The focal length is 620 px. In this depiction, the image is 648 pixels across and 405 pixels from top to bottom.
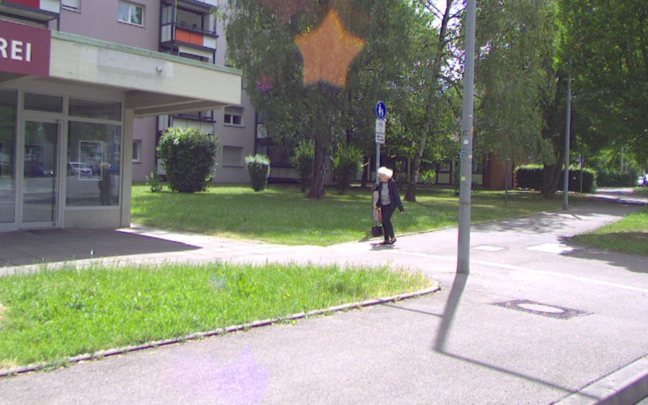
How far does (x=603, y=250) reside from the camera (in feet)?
43.5

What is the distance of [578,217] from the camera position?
69.6 ft

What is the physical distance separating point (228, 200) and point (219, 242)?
32.1ft

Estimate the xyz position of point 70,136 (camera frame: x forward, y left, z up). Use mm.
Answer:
(15073, 6451, 1608)

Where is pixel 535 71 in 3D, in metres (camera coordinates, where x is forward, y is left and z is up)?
(25.57, -8.17, 4.99)

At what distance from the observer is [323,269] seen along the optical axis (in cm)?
819

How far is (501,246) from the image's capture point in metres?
13.2

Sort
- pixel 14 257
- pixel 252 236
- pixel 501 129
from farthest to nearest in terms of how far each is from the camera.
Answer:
pixel 501 129
pixel 252 236
pixel 14 257

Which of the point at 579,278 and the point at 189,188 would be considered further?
the point at 189,188

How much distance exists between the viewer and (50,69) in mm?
9421

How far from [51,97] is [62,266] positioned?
7.34 meters

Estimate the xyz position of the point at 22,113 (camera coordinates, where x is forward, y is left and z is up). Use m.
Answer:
(11.82, 6.08, 1.71)

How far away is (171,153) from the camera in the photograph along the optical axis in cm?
2679

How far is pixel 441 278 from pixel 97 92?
28.7 ft

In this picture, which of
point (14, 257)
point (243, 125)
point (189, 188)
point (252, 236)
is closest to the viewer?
point (14, 257)

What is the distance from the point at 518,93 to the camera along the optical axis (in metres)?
23.0

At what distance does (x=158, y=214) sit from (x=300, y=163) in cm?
1624

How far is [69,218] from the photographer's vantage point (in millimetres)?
12767

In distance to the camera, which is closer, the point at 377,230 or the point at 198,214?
the point at 377,230

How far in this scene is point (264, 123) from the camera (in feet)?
97.2

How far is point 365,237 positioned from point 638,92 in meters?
7.04

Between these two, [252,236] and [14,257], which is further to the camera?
[252,236]

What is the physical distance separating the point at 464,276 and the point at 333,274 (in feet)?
6.48
